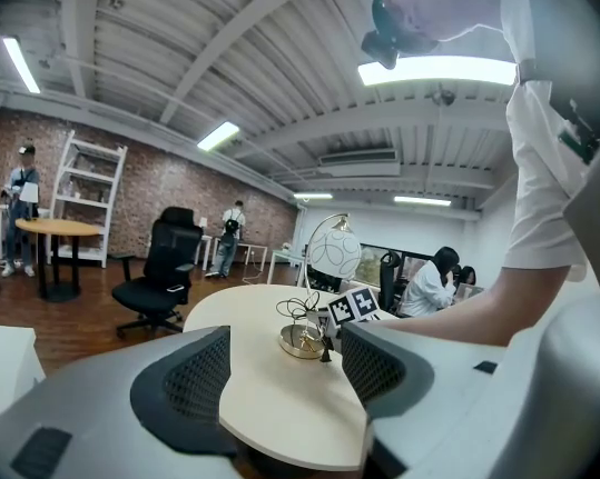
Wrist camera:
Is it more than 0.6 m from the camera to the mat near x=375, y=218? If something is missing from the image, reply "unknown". unknown
